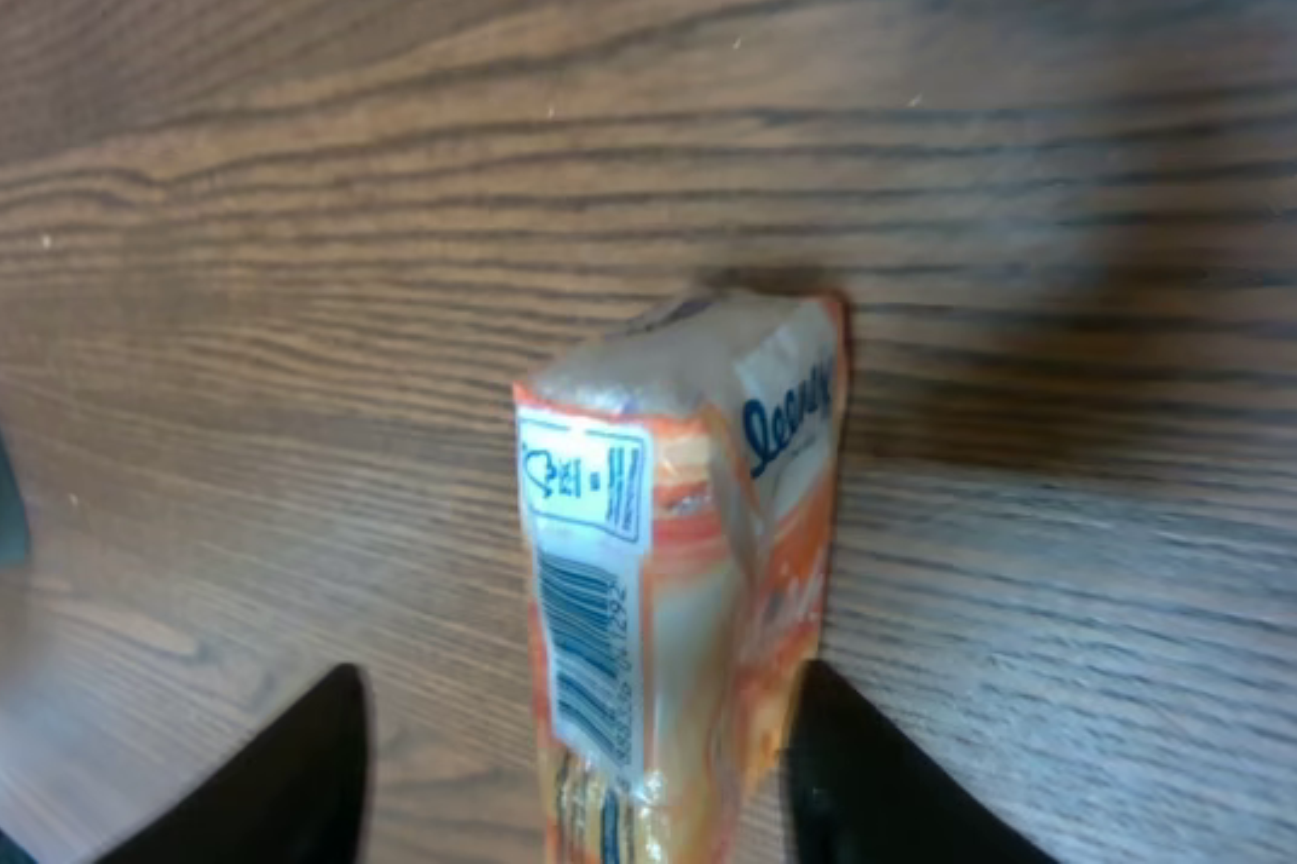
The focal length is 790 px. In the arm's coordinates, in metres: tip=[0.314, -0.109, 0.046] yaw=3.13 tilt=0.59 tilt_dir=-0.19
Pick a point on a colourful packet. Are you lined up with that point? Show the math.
Colourful packet: at (681, 415)
Going straight down, the gripper lands at: (564, 705)
Offset right in the picture ~ 0.012 m
Offset up in the picture ~ 0.039 m
Picture right, in the arm's axes = (cos(yaw), sin(yaw)) = (cos(3.13), sin(3.13)) = (-1.000, 0.012)
Picture up, in the arm's axes = (-sin(yaw), cos(yaw)) = (-0.012, -1.000)
Move = offset right * picture right + offset up * picture up = 0.012 * (-1.000, 0.012) + 0.039 * (-0.012, -1.000) = (-0.012, -0.039) m
New position = tip + move = (0.314, -0.109) + (-0.012, -0.039) = (0.302, -0.148) m
Distance to move = sqrt((-0.012)**2 + (-0.039)**2) = 0.041 m
Lined up (within 0.02 m)? 0.041 >= 0.02, so no
